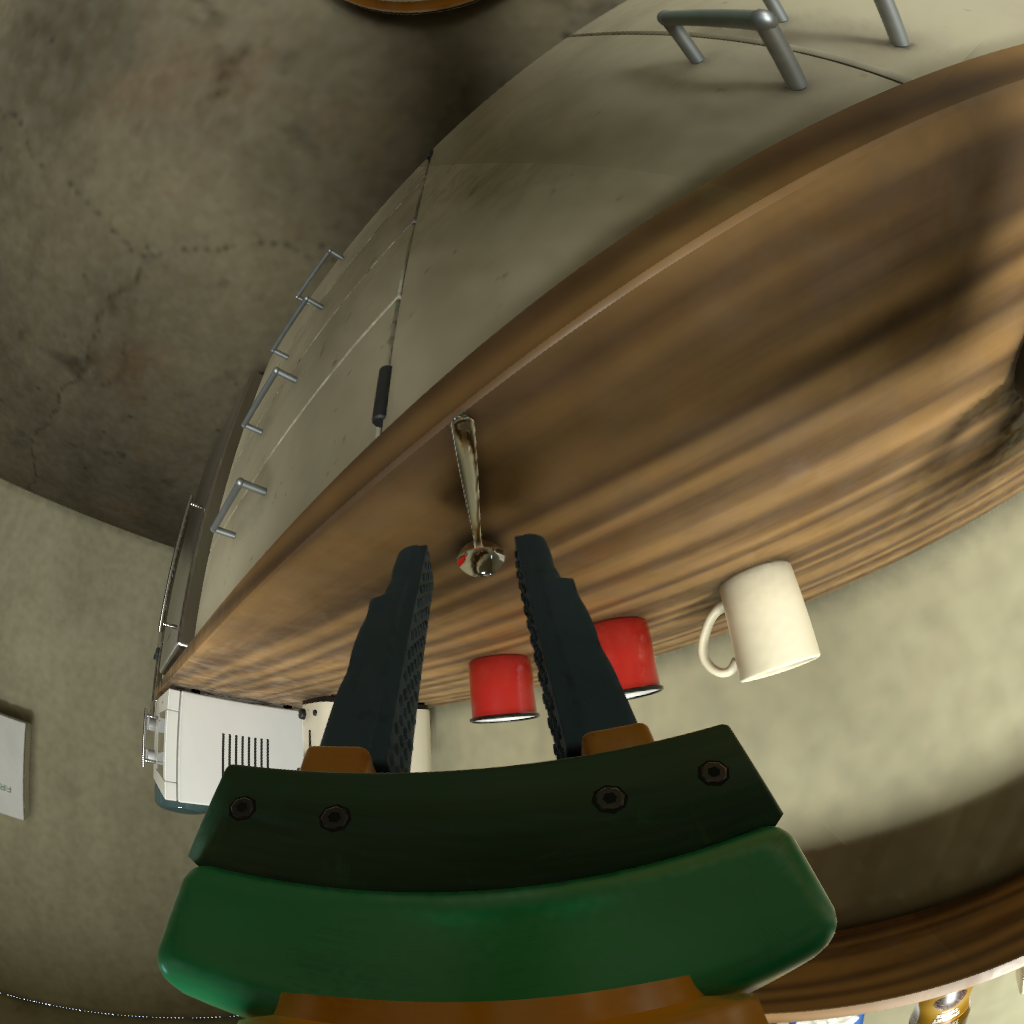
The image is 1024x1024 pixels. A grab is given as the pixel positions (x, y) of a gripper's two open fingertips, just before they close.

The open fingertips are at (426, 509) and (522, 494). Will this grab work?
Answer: Yes

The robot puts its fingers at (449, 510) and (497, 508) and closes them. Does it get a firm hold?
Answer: Yes

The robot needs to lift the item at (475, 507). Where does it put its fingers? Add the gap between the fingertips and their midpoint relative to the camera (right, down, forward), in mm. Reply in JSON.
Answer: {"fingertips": [[421, 506], [524, 505]], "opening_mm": 52, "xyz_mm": [-19, -3, 221]}

